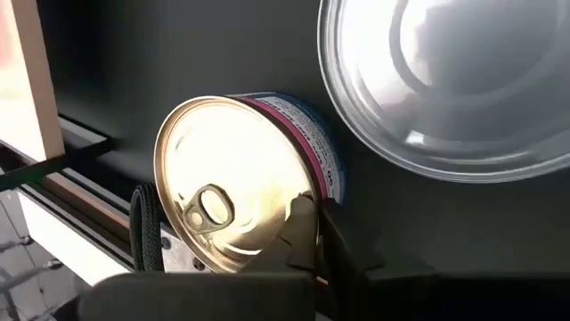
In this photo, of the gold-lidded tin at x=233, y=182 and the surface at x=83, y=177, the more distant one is the surface at x=83, y=177.
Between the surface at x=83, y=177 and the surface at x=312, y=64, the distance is 200 mm.
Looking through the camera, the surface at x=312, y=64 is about 128 mm away.
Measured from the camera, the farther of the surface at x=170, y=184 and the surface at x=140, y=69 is the surface at x=140, y=69.
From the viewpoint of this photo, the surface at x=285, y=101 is 126 mm away.
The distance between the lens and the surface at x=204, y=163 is 127 mm.
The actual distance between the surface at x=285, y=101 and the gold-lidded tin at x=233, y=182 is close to 42 mm.
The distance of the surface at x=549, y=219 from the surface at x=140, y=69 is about 216 mm.
